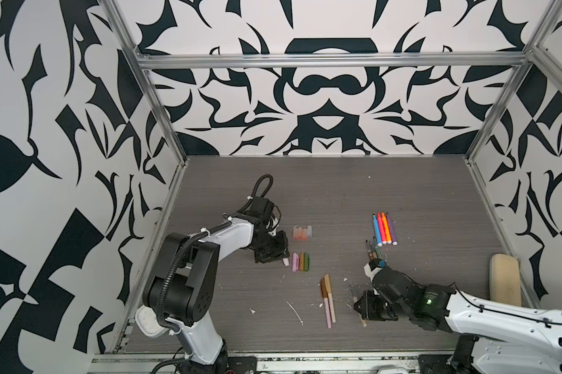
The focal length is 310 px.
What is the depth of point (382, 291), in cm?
64.4
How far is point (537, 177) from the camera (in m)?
0.917
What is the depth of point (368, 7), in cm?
84.9
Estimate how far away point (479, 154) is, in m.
1.236
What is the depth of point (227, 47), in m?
0.935
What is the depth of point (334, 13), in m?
0.863
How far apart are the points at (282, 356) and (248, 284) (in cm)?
22.0
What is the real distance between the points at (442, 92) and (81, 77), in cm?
105.9
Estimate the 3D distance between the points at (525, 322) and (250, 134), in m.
1.010
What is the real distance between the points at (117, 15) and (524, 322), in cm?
116.5
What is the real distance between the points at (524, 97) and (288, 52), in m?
0.779
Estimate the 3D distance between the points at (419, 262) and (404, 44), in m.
0.673
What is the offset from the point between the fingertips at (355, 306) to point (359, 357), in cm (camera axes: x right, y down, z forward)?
0.4, 11.7, -3.1
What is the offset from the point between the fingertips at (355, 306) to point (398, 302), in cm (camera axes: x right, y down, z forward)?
6.3, -8.1, -18.6
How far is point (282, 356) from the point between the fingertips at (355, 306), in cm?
22.7
